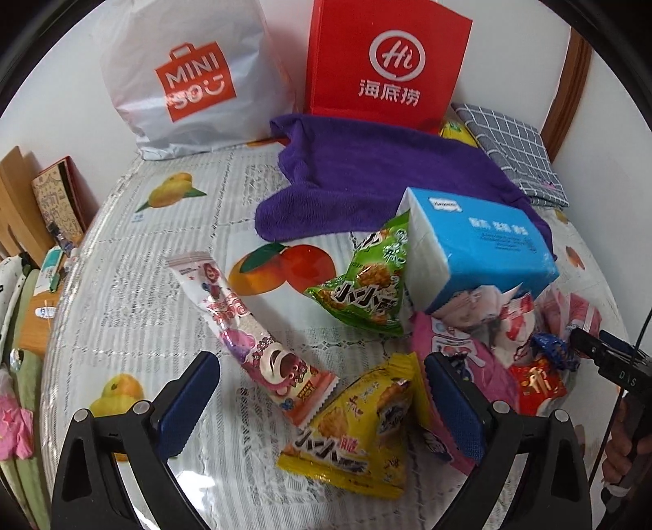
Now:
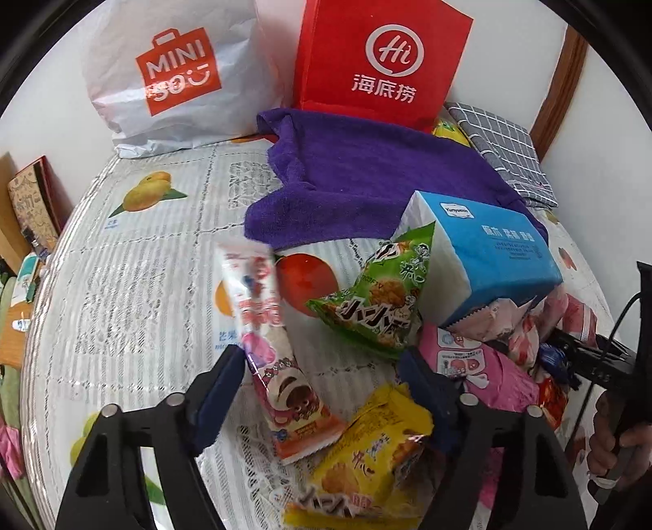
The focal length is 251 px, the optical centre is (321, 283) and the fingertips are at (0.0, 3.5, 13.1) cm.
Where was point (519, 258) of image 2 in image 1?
[507, 249]
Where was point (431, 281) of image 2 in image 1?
[418, 269]
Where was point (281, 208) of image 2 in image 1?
[286, 205]
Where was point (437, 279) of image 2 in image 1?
[423, 267]
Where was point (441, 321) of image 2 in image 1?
[427, 305]
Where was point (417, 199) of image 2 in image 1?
[408, 194]
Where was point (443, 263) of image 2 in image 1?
[427, 251]
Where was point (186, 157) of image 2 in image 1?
[206, 159]
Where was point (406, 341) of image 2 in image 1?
[397, 319]
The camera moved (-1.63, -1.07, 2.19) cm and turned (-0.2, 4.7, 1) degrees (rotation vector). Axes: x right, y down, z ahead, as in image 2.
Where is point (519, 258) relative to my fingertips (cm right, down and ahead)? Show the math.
Match in image 1: (507, 249)
Lens distortion: too large to triangulate
Depth ≈ 13.9 cm
Right of the camera ≈ 14.3 cm
Down from the camera ≈ -1.8 cm
Offset = (right, down, depth) − fingertips = (14.3, -1.8, 13.9) − (0.0, 3.5, 13.1) = (14.3, -5.3, 0.8) cm
Between the fingers? no
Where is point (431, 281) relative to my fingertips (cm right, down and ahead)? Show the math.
Match in image 1: (418, 269)
Lens distortion: too large to triangulate
Depth ≈ 15.1 cm
Right of the camera ≈ 7.1 cm
Down from the camera ≈ -0.1 cm
Offset = (right, down, depth) − fingertips = (7.1, -0.1, 15.1) − (0.0, 3.5, 13.1) = (7.1, -3.6, 2.0) cm
Between the fingers? no
